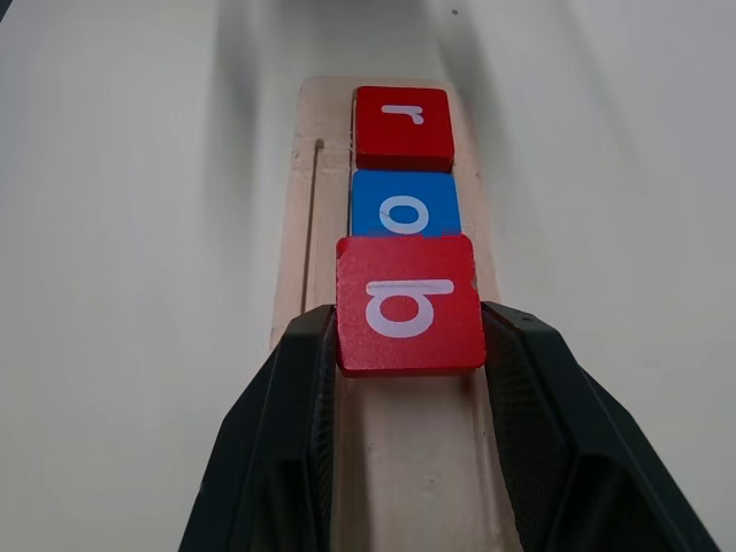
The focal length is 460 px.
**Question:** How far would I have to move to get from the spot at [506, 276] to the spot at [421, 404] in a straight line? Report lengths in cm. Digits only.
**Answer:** 4.8

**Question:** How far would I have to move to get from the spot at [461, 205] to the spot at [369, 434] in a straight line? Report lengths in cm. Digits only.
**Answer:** 7.0

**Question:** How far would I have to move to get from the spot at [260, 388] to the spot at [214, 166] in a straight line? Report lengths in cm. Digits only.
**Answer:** 9.5

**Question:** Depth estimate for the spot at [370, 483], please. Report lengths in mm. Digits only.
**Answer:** 93

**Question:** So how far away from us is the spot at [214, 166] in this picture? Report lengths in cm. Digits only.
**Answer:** 14.3

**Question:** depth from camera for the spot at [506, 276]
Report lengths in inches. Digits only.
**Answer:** 5.1

